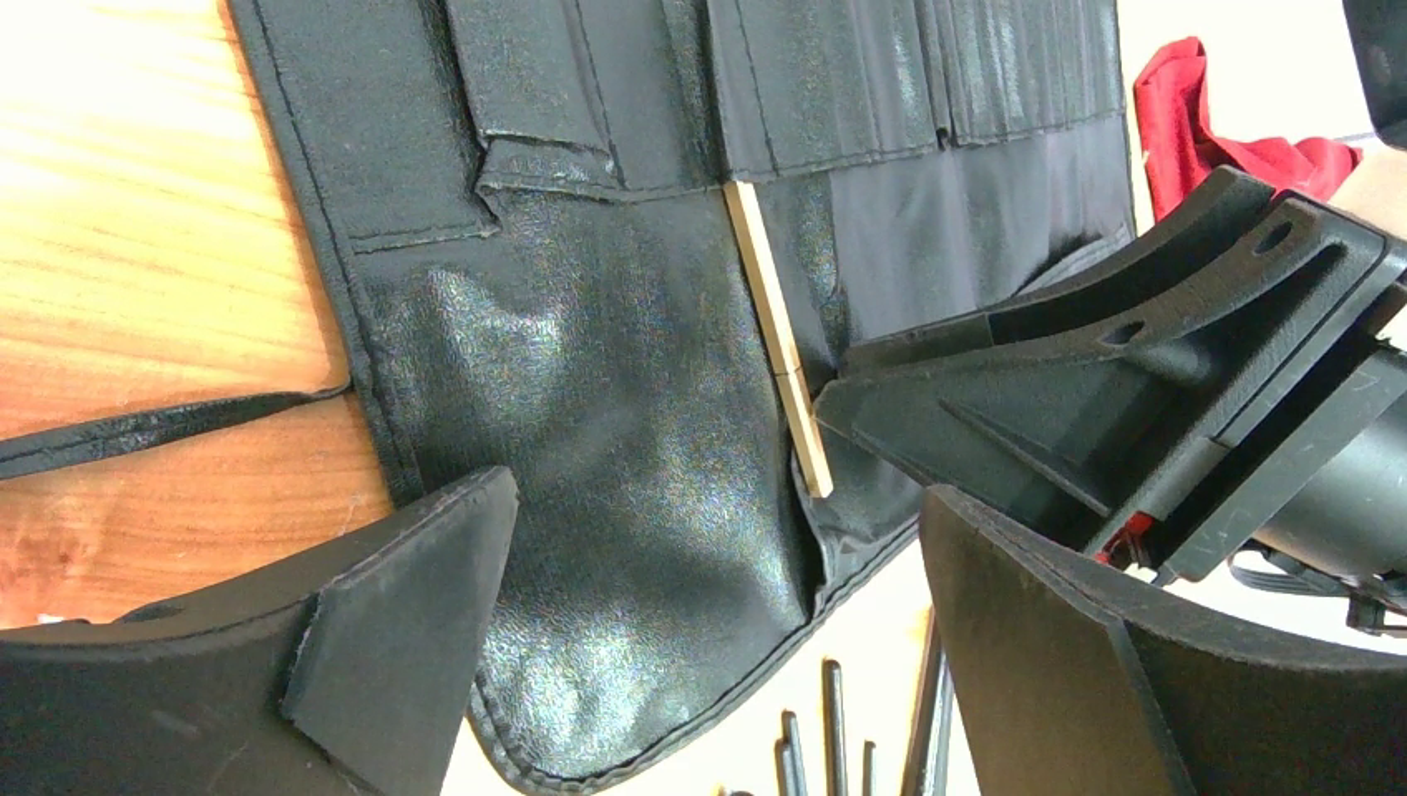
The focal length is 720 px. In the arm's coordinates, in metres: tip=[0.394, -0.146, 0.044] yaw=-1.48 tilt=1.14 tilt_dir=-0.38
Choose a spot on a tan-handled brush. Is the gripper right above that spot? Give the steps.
Tan-handled brush: pixel (745, 214)
Where the gripper would land: (618, 487)
Offset right in the image ≈ 0.035 m
Offset up in the image ≈ 0.074 m
Image right, in the arm's axes = (cos(yaw), sin(yaw)) = (cos(-1.48), sin(-1.48)) = (0.091, -0.996)
Image up, in the arm's axes = (-sin(yaw), cos(yaw)) = (0.996, 0.091)
Move = offset right × image right + offset up × image up = 0.035 × (0.091, -0.996) + 0.074 × (0.996, 0.091) = (0.077, -0.028) m
Goal = tip + move = (0.394, -0.146) + (0.077, -0.028) = (0.471, -0.174) m
Distance to move = √(0.077² + (-0.028)²) = 0.082 m
Lined up (within 0.02 m)? 0.082 ≥ 0.02, so no
